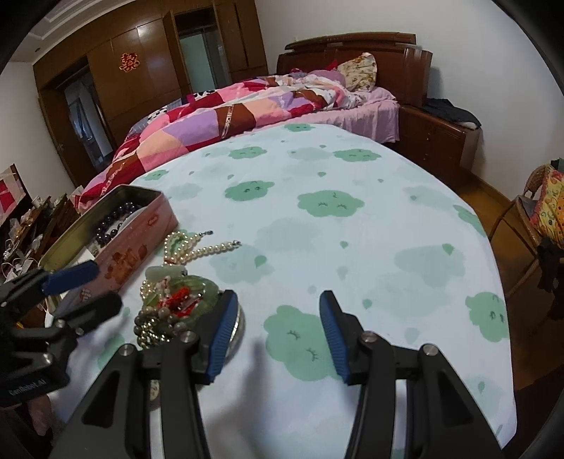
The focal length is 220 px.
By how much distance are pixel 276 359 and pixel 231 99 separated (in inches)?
51.48

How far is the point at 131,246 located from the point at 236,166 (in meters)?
0.202

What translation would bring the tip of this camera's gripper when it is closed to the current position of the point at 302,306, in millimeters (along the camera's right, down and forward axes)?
(19, 11, 23)

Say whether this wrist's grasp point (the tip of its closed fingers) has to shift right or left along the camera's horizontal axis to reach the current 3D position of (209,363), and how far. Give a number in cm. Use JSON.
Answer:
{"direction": "left", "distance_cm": 2.5}

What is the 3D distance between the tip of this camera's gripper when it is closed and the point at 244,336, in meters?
0.041

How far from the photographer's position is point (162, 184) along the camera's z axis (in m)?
0.337

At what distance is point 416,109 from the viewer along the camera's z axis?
1022 mm

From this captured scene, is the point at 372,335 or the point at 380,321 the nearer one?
the point at 372,335

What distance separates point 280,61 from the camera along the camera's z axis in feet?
6.864

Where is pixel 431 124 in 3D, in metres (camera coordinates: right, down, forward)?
(0.979, -0.729, 0.937)

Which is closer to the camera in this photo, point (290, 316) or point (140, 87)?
point (290, 316)

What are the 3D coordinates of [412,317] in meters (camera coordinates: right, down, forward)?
(0.096, 0.054, 0.122)

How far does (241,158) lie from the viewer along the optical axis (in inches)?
13.45

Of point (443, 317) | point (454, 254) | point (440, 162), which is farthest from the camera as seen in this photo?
point (440, 162)

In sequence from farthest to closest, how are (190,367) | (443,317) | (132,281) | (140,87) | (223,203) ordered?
1. (140,87)
2. (223,203)
3. (132,281)
4. (443,317)
5. (190,367)

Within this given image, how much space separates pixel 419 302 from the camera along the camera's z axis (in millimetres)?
128

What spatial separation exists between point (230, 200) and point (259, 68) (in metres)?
3.600

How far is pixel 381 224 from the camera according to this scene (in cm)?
19.0

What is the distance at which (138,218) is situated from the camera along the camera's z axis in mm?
199

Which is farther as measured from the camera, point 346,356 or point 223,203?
point 223,203

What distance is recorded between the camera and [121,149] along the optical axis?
106.9 centimetres

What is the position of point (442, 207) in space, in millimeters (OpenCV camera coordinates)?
(184, -37, 183)

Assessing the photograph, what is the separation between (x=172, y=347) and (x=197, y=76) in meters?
4.263

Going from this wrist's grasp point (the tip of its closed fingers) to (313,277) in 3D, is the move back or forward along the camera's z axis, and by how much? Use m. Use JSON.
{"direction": "forward", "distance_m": 0.039}

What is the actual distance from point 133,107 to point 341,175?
11.001ft

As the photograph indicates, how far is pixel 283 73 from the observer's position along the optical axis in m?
2.107

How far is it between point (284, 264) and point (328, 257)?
0.124ft
